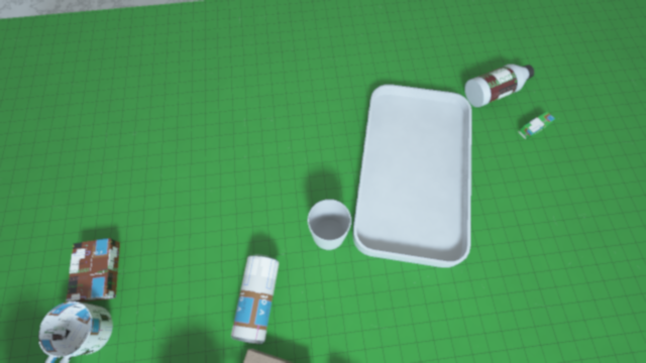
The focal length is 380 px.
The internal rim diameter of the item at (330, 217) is 0.067 meters.
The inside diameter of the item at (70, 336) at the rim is 0.076 meters.
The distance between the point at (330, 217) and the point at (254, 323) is 0.222 meters.
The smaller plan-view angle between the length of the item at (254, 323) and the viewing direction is 8°.
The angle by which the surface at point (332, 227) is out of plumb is 89°.
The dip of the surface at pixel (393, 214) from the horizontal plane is 0°.
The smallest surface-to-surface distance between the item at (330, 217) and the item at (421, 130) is 0.013 meters.
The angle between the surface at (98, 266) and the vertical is 90°.
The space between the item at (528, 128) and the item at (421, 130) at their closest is 0.106 meters.
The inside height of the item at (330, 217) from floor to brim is 0.086 meters.
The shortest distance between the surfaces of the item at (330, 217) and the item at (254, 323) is 0.072 meters.
